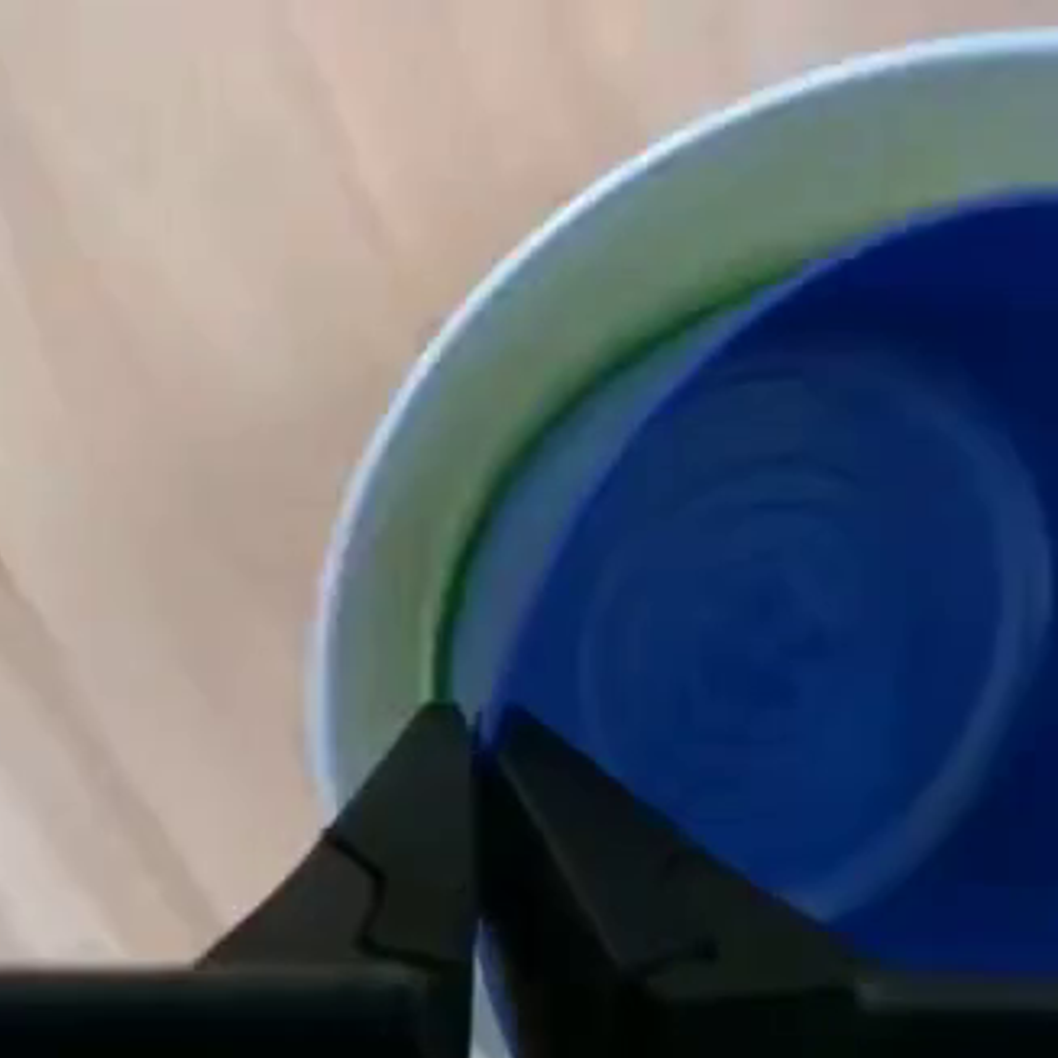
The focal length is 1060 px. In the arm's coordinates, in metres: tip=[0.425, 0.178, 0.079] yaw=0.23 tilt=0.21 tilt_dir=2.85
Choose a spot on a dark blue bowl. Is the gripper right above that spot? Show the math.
Dark blue bowl: at (907, 584)
Going straight down, the gripper lands at: (533, 567)
Offset right in the picture ~ 0.058 m
Offset up in the picture ~ 0.006 m
Picture right, in the arm's axes = (cos(yaw), sin(yaw)) = (cos(0.23), sin(0.23)) = (0.974, 0.228)
Picture up, in the arm's axes = (-sin(yaw), cos(yaw)) = (-0.228, 0.974)
Move = offset right * picture right + offset up * picture up = 0.058 * (0.974, 0.228) + 0.006 * (-0.228, 0.974) = (0.055, 0.019) m
Goal = tip + move = (0.425, 0.178) + (0.055, 0.019) = (0.480, 0.197) m
Length of the move = sqrt(0.055**2 + 0.019**2) = 0.058 m
Lined up (within 0.02 m)? 0.058 >= 0.02, so no
